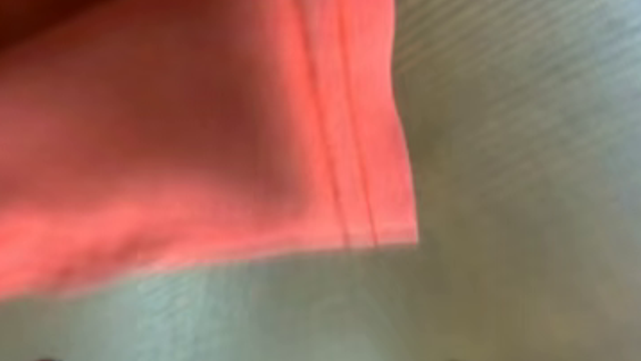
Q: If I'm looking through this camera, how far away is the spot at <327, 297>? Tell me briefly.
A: The depth of the spot at <327, 297> is 17.4 centimeters.
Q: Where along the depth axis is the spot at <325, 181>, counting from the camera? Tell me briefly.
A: The spot at <325, 181> lies at roughly 14.5 centimeters from the camera.
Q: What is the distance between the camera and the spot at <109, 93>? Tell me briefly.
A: The depth of the spot at <109, 93> is 13.1 centimeters.
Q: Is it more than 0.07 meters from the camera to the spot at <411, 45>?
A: Yes.
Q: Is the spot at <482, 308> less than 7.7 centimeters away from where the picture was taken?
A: No.
